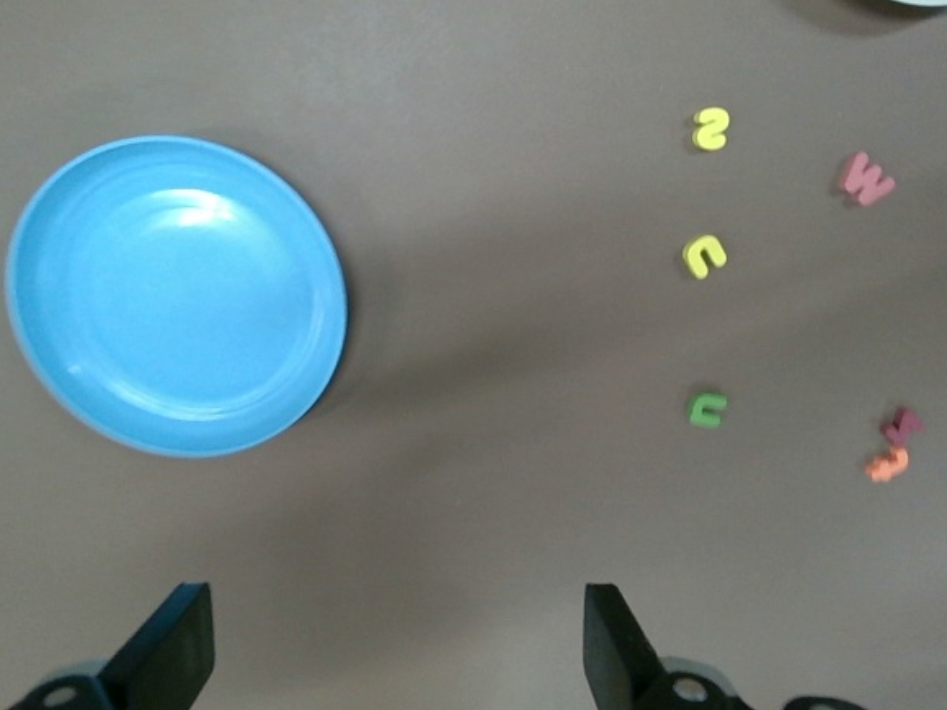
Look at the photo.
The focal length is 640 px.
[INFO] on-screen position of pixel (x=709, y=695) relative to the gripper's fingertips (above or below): below
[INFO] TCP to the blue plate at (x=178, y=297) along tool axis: 23.9 centimeters
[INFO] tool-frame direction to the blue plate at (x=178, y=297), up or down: up
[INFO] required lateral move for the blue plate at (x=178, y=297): left
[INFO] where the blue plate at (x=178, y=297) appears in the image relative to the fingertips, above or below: above
